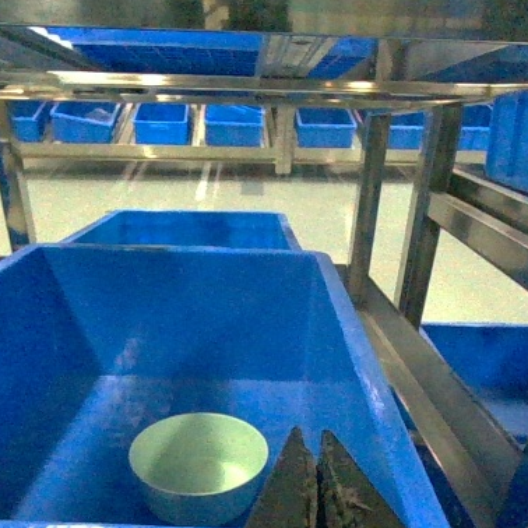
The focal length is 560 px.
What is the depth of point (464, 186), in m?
0.968
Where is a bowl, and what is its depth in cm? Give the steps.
Position in the image: (197, 463)
Opposite edges: (132, 469), (263, 469)
Size in the image = 263 - 132 = 131 px
Actual size: about 11.6 cm
Distance from the camera = focal length * actual size / size in the image = 560 * 11.6 / 131 = 49.6 cm
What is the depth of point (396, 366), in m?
0.815
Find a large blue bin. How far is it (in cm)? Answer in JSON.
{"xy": [85, 349], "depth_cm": 71.2}
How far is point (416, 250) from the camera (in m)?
1.087
